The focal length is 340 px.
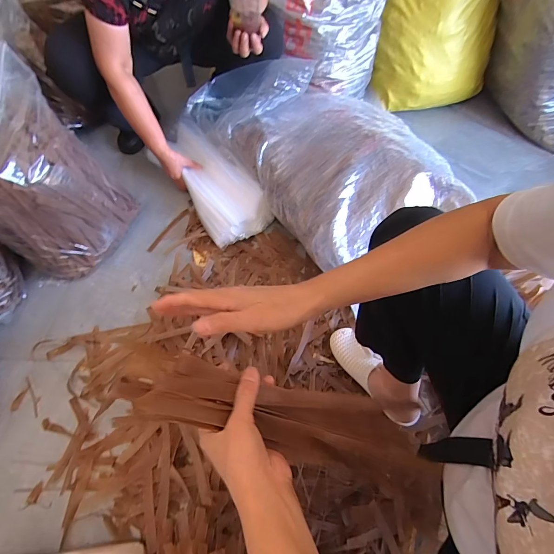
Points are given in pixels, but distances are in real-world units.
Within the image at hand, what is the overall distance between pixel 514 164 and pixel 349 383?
946mm

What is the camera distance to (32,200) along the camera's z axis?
72.0 centimetres

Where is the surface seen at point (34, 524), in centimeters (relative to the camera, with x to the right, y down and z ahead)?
(-43.9, 44.8, 60.9)

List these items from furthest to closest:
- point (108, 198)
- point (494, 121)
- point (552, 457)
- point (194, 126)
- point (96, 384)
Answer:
point (494, 121) > point (194, 126) > point (108, 198) > point (96, 384) > point (552, 457)

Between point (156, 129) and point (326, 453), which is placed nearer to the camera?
point (326, 453)

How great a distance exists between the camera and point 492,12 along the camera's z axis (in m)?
1.029

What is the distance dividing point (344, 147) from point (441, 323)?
0.512 meters

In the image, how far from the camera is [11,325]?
80.3 cm

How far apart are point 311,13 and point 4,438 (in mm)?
1322

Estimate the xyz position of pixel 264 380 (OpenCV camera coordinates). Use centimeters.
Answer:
(-1.4, 11.2, 36.1)

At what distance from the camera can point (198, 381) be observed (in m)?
0.321

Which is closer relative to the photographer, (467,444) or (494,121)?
(467,444)

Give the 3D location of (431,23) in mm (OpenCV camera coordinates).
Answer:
(478, -780, 1037)

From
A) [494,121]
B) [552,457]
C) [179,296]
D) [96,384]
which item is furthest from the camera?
[494,121]

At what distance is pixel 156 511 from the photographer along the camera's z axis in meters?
0.605

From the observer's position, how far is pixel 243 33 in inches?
29.13

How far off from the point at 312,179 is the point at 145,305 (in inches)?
20.83

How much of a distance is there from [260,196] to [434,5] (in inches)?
31.12

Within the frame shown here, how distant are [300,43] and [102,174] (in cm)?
71.1

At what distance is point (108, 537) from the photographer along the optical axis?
60.3 centimetres

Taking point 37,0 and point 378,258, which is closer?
point 378,258

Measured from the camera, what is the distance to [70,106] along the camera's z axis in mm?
1124

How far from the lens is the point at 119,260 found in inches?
36.52
